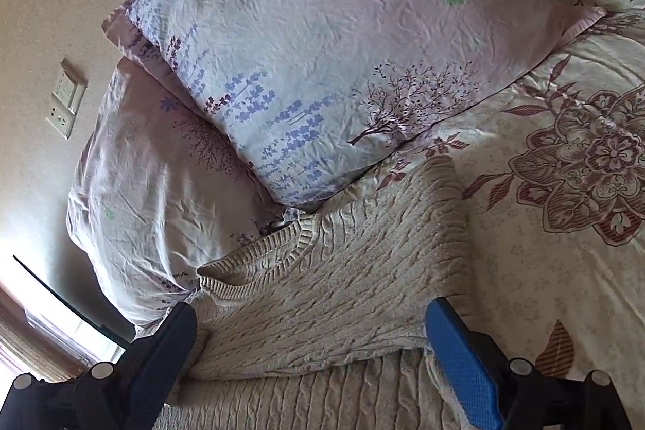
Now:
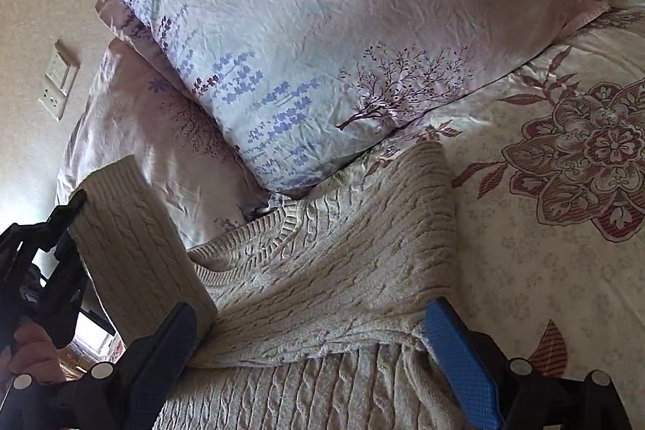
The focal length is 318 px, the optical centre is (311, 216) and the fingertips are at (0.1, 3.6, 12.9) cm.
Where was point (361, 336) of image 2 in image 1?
[386, 343]
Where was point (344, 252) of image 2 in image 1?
[363, 264]
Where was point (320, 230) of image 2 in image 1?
[337, 243]
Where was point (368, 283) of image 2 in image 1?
[388, 293]
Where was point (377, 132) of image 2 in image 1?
[387, 146]
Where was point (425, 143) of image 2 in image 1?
[435, 157]
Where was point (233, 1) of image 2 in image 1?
[244, 21]
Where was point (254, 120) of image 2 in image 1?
[267, 138]
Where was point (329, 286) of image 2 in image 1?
[350, 297]
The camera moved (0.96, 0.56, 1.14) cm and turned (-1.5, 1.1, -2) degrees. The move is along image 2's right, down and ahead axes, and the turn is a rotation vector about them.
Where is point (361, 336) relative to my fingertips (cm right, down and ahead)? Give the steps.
Same point in image 1: (386, 343)
Lens distortion: too large to triangulate
Estimated depth: about 14.8 cm
Right of the camera: about 2.5 cm
Down from the camera: about 5.9 cm
Offset = (right, down, depth) - fingertips = (2.5, 5.9, 14.8) - (0.1, 3.6, 12.9) = (2.4, 2.3, 1.9) cm
Between the fingers? no
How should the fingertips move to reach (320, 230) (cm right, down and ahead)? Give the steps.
Same point in image 1: (337, 243)
Lens distortion: small
With the camera's turn undone = (337, 243) rotated by (1.5, -1.1, 2) degrees = (330, 235)
Shift in x = 330 - 320 = 10 px
Pixels from centre = 330 - 311 = 19 px
Depth = (focal length * move right - pixels from centre * move ahead) / shift = (318 * 0.96 - 19 * 1.14) / 10 = (305.28 - 21.66) / 10 = 283.62 / 10 = 28.4 cm
Right of the camera = (x - centre x) * depth / focal length = (320 - 311) * 28.4 / 318 = 0.8 cm
Down from the camera = (y - centre y) * depth / focal length = (230 - 216) * 28.4 / 318 = 1.3 cm
Offset = (right, down, depth) - fingertips = (0.8, 1.3, 28.4) - (0.1, 3.6, 12.9) = (0.7, -2.3, 15.5) cm
Between the fingers? no
